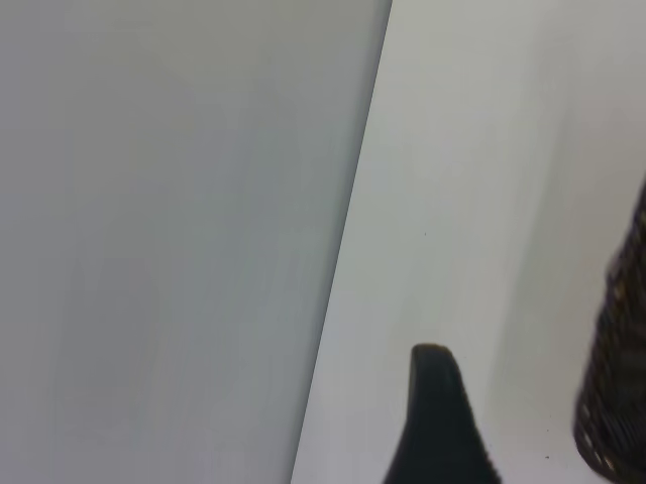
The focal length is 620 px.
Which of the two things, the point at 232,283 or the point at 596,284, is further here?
the point at 232,283

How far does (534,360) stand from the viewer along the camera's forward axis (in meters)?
0.532

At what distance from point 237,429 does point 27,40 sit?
0.438m

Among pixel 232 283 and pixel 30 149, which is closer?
pixel 30 149

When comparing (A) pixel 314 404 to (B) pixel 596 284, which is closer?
(B) pixel 596 284

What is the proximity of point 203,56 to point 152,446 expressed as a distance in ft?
1.264

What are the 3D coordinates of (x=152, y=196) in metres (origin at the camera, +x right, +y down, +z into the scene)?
(-0.162, -0.049, 0.569)

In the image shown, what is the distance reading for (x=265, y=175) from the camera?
64.3cm

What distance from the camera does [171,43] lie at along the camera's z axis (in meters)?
0.551

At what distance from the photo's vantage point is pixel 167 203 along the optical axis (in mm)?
580

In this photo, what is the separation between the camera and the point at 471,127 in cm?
59.2

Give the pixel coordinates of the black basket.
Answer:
(617,382)

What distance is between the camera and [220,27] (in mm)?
577

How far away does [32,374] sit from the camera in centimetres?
53.6

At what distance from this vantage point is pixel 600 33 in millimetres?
524

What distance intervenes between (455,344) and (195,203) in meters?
0.282

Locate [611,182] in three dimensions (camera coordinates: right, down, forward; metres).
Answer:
(0.227, -0.055, 0.503)

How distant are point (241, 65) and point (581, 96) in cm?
31.0
